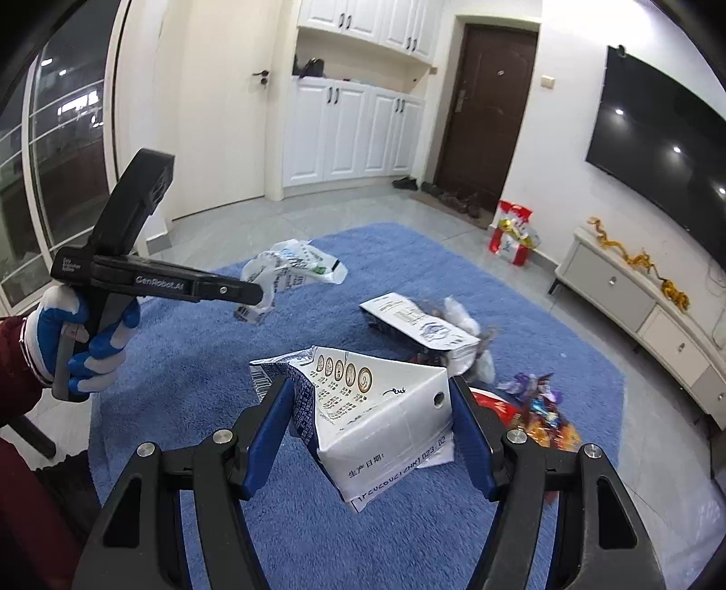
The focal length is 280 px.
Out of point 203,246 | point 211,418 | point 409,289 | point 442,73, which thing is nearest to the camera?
point 211,418

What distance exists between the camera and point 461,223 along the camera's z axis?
2.035 metres

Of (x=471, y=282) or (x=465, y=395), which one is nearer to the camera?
(x=465, y=395)

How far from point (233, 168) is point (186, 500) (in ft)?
6.641

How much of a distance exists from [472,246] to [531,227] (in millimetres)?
427

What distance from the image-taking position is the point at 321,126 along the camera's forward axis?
1708 mm

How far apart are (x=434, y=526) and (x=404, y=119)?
275.0cm

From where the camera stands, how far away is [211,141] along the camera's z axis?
4.525 ft

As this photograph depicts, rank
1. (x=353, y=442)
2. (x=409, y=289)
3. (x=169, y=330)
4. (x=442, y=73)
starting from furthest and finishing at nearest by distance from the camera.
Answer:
(x=442, y=73) → (x=409, y=289) → (x=169, y=330) → (x=353, y=442)

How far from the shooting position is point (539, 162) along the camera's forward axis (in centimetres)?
137.5

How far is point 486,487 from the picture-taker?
62 millimetres

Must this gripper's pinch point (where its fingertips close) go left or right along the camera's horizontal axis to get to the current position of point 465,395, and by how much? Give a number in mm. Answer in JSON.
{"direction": "right", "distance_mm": 34}

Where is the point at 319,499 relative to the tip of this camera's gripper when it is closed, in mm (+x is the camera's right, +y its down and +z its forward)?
(-39, 111, 49)

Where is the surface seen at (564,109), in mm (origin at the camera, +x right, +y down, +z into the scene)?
(1210, -1230, 1067)

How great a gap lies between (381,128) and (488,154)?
1.007m

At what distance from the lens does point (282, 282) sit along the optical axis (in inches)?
9.46

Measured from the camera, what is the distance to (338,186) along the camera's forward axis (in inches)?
85.58

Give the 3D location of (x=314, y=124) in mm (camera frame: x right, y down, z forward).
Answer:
(-388, -1315, 1662)

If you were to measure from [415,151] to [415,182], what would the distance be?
0.350 m

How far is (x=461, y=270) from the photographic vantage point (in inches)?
18.27

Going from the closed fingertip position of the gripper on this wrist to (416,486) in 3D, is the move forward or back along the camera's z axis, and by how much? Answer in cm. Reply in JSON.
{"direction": "forward", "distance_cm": 6.5}

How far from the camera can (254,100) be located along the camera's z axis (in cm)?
138.5

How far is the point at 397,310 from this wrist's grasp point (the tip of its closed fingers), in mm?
177

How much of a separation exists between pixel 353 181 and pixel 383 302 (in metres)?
2.214

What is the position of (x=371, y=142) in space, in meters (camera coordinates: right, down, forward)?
(0.029, -1.419, 2.091)

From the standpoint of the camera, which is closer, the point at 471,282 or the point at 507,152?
the point at 471,282

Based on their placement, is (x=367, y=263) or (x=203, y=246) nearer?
(x=367, y=263)
